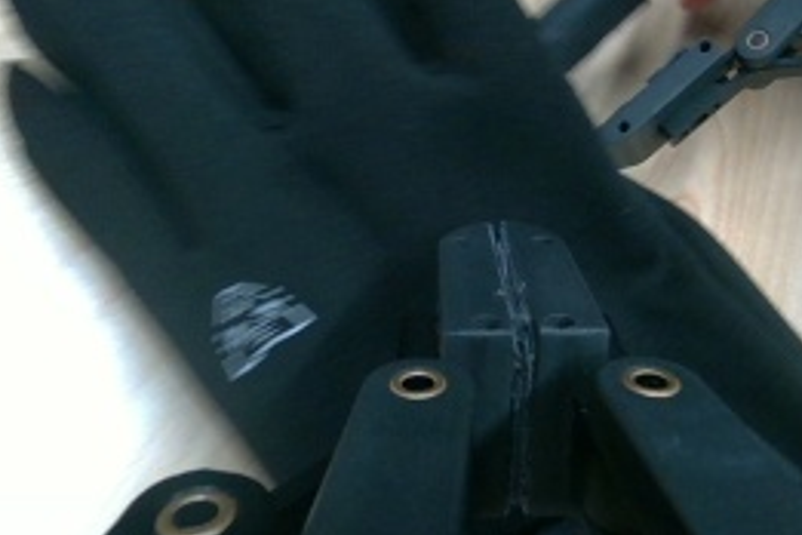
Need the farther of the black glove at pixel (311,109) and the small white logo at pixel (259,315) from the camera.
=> The black glove is farther.
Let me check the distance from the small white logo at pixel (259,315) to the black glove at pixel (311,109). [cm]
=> About 6cm, straight-line.
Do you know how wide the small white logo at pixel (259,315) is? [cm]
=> My estimate is 2cm.
